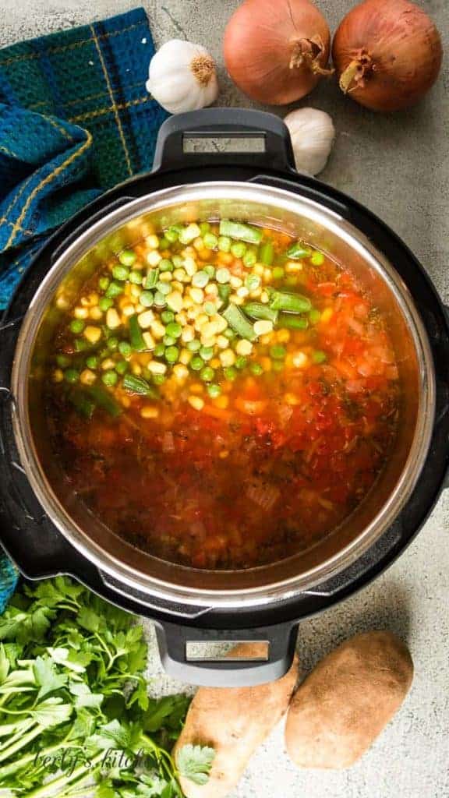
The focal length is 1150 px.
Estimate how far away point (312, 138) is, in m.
0.794
